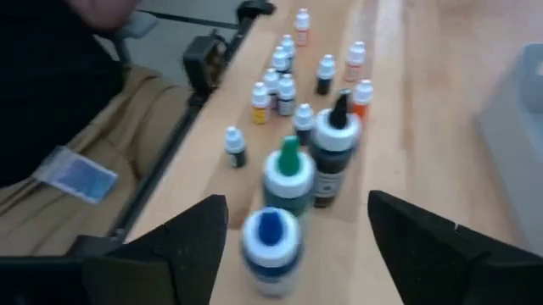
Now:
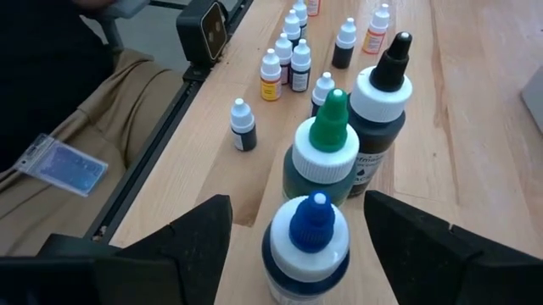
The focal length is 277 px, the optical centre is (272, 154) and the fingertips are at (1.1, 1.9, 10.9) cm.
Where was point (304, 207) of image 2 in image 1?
[262, 217]
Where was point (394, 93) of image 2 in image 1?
[344, 130]
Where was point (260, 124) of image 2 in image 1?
[251, 144]
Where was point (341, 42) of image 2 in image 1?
[321, 74]
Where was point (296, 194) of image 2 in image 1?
[269, 205]
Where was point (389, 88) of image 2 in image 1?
[339, 126]
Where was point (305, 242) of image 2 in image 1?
[265, 239]
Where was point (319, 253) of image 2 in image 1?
[276, 246]
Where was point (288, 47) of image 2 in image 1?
[274, 79]
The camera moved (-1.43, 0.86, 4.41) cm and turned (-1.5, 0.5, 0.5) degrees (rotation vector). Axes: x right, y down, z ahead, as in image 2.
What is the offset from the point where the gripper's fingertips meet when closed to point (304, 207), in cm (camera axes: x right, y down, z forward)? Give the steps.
Match in image 1: (262, 217)
Lens distortion: small
Corrected for the turn = (262, 217) rotated by (1.5, -0.5, -0.5) degrees = (260, 210)
Shift in x = 260 - 304 = -44 px
Pixels from centre = 260 - 272 = -12 px
Depth = (focal length × move right - pixels from centre × move ahead) / shift = (277 × (-1.43) - (-12) × 4.41) / (-44) = (-396.11 - (-52.92)) / (-44) = -343.19 / (-44) = 7.8 cm
Right of the camera = (x - centre x) × depth / focal length = (304 - 272) × 7.8 / 277 = 0.9 cm
Down from the camera = (y - centre y) × depth / focal length = (207 - 154) × 7.8 / 277 = 1.5 cm
Offset = (right, down, depth) - fingertips = (0.9, 1.5, 7.8) - (1.1, 1.9, 10.9) = (-0.2, -0.4, -3.1) cm
Between the fingers? maybe
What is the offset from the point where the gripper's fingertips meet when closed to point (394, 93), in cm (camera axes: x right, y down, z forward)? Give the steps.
Match in image 1: (344, 130)
Lens distortion: small
Corrected for the turn = (344, 130) rotated by (1.5, -0.5, -0.5) degrees = (341, 122)
Shift in x = 341 - 394 = -53 px
Pixels from centre = 341 - 272 = 69 px
Depth = (focal length × move right - pixels from centre × move ahead) / shift = (277 × (-1.43) - 69 × 4.41) / (-53) = (-396.11 - 304.29) / (-53) = -700.4 / (-53) = 13.2 cm
Right of the camera = (x - centre x) × depth / focal length = (394 - 272) × 13.2 / 277 = 5.8 cm
Down from the camera = (y - centre y) × depth / focal length = (93 - 154) × 13.2 / 277 = -2.9 cm
Offset = (right, down, depth) - fingertips = (5.8, -2.9, 13.2) - (1.1, 1.9, 10.9) = (4.7, -4.8, 2.3) cm
Between the fingers? no
